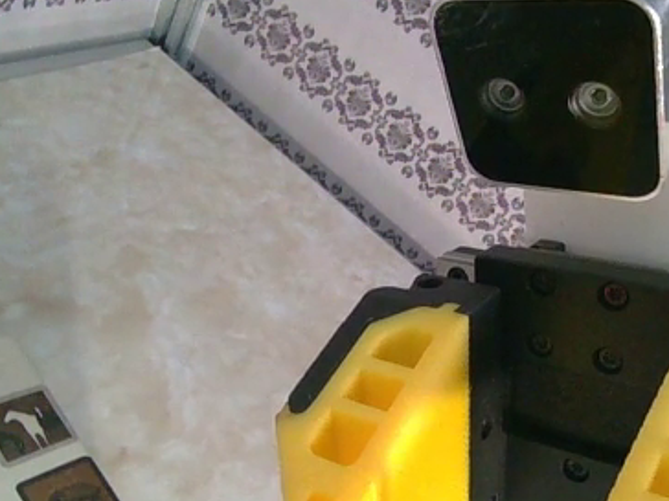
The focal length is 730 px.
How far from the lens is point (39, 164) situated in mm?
643

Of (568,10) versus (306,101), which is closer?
(568,10)

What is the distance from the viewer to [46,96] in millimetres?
710

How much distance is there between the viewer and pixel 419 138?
2.607 feet

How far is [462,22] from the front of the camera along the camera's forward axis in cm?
13.4

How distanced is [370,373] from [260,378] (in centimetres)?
44.9

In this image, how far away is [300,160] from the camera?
89.0cm

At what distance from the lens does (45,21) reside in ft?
2.480

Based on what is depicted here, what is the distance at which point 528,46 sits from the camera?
0.423ft

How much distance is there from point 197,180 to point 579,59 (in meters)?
0.619

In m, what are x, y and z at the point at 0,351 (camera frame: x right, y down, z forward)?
(-0.178, 0.055, 0.408)

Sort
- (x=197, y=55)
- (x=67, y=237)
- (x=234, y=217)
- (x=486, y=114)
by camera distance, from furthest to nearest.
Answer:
(x=197, y=55), (x=234, y=217), (x=67, y=237), (x=486, y=114)

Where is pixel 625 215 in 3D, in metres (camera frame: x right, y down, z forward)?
(0.066, -0.008, 0.159)

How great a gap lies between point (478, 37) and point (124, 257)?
51.5 centimetres

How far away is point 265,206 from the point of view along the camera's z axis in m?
0.737

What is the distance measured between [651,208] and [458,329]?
52 mm

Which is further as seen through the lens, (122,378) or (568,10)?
(122,378)

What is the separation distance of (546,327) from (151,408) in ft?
1.357

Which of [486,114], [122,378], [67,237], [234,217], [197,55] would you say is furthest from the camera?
[197,55]

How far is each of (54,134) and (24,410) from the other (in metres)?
0.354

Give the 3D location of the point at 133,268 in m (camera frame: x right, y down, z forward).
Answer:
(-0.160, 0.016, 0.605)

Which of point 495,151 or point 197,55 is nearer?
point 495,151

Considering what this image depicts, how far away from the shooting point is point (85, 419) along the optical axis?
494 mm
